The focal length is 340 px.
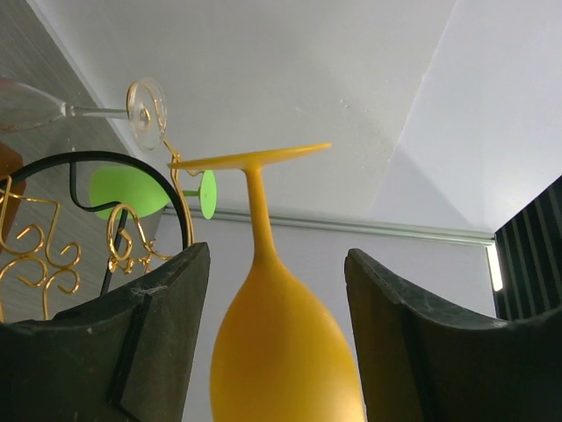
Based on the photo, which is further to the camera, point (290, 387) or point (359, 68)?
point (359, 68)

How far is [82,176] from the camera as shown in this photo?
2.025ft

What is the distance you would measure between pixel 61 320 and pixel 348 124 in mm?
641

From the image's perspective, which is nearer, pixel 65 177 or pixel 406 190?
pixel 65 177

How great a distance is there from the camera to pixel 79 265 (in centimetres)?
62.9

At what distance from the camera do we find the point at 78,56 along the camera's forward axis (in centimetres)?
57.4

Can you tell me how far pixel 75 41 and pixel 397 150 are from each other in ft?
2.006

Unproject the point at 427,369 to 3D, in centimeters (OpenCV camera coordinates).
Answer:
(2.9, 3.1, 6.7)

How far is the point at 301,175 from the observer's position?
0.816 metres

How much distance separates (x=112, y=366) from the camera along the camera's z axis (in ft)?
0.213

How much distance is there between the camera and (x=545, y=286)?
7.611 ft

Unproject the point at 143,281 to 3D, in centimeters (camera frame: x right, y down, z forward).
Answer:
(-4.0, 2.0, 9.9)

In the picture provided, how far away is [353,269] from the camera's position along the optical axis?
0.437 feet

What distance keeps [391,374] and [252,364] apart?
0.279ft

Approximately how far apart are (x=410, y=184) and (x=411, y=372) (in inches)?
30.77

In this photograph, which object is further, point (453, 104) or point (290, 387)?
point (453, 104)

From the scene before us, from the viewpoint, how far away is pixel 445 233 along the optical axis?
96.7cm
